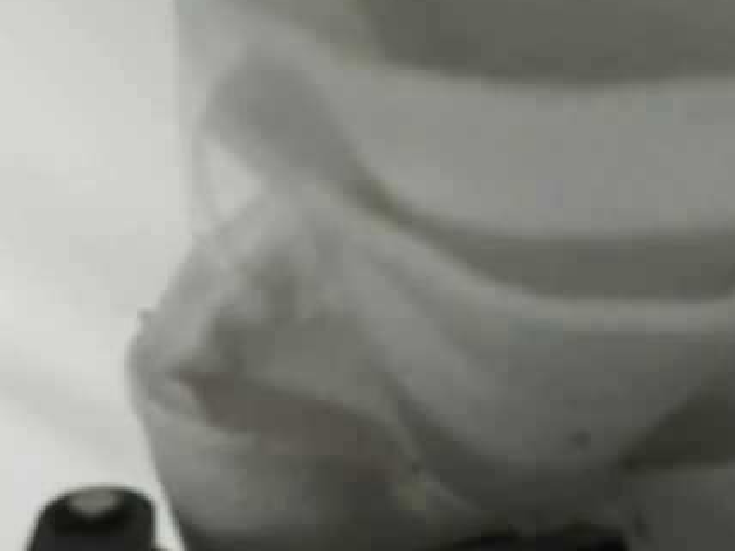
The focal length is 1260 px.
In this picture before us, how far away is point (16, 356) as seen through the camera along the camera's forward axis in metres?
0.199

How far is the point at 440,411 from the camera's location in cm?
13.4

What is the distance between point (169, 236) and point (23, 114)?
0.027m

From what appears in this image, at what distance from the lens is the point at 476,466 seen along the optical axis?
136mm

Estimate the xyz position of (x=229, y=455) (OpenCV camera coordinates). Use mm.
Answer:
(-16, 20, 141)

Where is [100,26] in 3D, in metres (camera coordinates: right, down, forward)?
(-0.038, -0.035, 0.181)

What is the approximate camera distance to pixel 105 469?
0.669 ft

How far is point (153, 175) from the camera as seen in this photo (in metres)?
0.187

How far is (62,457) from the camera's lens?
0.669ft

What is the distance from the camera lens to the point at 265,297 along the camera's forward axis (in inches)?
5.93

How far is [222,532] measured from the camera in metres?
0.139

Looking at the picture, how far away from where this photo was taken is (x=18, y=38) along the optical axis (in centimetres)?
18.3

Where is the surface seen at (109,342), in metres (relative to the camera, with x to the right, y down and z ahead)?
(-0.040, 0.011, 0.196)
